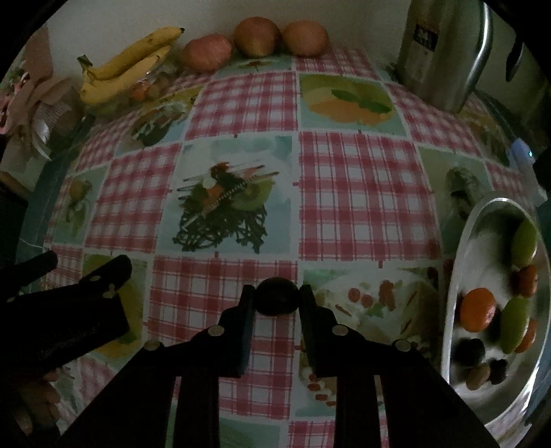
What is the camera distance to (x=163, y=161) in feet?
0.642

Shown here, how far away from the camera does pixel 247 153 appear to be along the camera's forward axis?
184 millimetres

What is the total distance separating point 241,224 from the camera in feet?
0.538

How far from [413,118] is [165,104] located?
1.082 ft

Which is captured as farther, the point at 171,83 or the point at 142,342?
the point at 171,83

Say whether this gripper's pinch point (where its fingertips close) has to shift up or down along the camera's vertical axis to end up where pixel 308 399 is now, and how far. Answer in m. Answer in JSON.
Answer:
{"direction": "down", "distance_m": 0.080}

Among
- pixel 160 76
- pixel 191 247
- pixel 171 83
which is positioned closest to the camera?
pixel 191 247

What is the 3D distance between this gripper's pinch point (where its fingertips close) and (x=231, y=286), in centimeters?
3.9

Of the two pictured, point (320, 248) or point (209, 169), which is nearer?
point (320, 248)

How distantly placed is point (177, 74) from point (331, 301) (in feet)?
1.344

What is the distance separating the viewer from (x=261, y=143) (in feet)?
0.608

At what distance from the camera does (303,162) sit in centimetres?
17.4

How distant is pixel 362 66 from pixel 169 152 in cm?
30.0

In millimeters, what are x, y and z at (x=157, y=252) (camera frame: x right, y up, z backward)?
(-103, -14, -165)

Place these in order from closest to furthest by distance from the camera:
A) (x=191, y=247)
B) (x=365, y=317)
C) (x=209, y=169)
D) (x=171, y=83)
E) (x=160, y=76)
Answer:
(x=365, y=317) < (x=191, y=247) < (x=209, y=169) < (x=160, y=76) < (x=171, y=83)

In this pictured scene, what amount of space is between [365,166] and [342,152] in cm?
2.5

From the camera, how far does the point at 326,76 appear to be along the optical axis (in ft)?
0.698

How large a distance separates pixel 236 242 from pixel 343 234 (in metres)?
0.081

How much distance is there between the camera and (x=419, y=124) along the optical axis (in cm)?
17.8

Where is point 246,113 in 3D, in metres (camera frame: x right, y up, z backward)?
(-0.030, 0.134, -0.200)

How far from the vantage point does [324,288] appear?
0.467ft

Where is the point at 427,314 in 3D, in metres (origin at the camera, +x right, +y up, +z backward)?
(0.119, -0.061, -0.125)

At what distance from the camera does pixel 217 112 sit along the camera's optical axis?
207 millimetres

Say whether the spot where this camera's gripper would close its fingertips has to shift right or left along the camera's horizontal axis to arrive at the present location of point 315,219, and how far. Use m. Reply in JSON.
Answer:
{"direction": "right", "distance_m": 0.030}

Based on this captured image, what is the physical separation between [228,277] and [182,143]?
155mm

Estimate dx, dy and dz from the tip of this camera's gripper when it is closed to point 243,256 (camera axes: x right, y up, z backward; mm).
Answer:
(-24, 22, -27)
